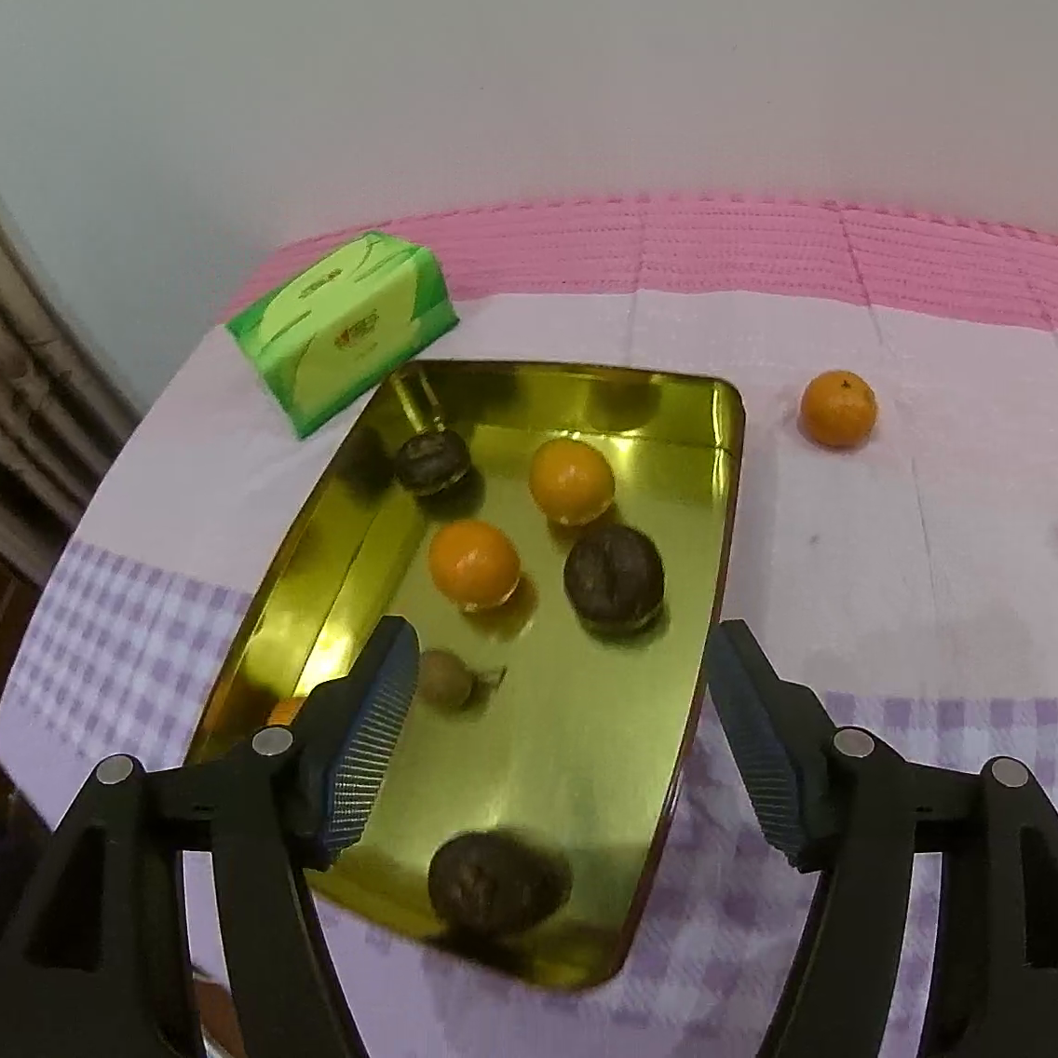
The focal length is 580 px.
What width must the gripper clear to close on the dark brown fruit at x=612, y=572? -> roughly 0.039 m
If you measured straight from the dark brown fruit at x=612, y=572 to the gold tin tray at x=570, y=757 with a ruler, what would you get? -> roughly 0.073 m
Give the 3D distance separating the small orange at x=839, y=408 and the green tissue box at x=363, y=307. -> roughly 0.269 m
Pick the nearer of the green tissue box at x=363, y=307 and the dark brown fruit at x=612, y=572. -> the dark brown fruit
